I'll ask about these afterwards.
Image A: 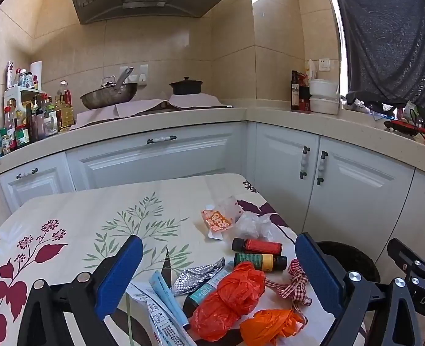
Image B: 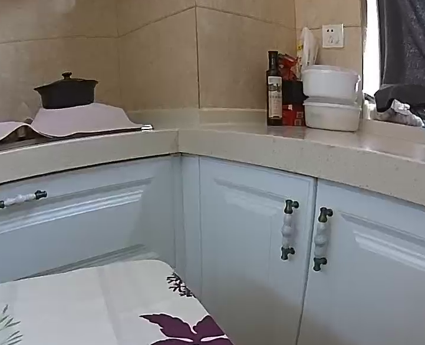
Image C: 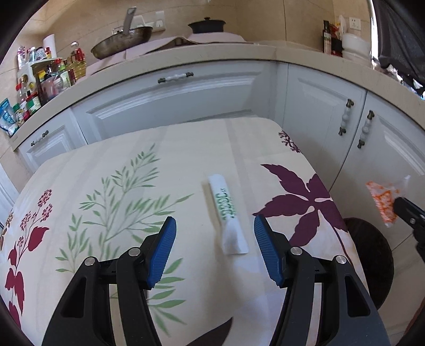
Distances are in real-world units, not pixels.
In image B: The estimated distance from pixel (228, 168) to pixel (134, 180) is 229 mm.
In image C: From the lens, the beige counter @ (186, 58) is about 415 mm away.
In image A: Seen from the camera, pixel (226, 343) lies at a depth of 129 mm.
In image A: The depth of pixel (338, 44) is 762 mm.
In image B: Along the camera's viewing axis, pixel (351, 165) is 549 mm out.
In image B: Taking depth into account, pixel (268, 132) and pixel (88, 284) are 491 mm apart.
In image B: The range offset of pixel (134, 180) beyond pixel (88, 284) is 391 mm.
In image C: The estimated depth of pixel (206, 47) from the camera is 404 mm.
